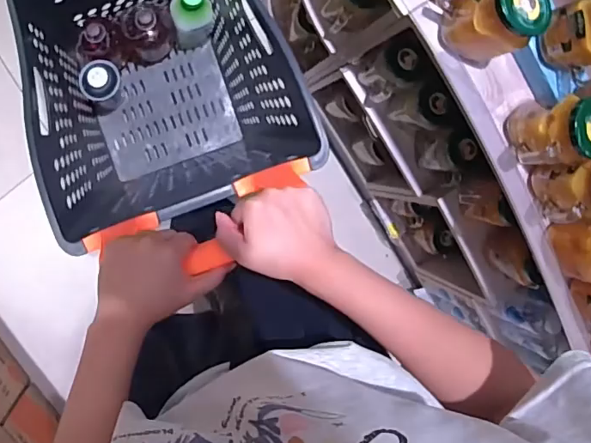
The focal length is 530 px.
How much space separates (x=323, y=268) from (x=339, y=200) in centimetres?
98.6

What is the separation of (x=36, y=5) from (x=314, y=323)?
0.708 meters

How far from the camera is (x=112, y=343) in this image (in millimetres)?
402

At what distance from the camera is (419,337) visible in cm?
40.0

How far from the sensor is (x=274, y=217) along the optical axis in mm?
446

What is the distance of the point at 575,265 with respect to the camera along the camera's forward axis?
628 millimetres

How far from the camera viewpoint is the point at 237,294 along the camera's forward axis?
543 millimetres

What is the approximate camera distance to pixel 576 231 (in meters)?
0.637

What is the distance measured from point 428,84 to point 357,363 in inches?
21.60

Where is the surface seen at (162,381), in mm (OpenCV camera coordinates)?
(-128, 158, 486)

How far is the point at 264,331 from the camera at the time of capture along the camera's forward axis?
0.482 metres

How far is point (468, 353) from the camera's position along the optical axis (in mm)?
387

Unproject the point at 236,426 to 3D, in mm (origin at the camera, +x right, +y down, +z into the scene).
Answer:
(-37, 136, 330)

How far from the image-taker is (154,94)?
1.190 m

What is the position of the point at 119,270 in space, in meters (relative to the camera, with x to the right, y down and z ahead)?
(-0.143, 0.041, 0.413)
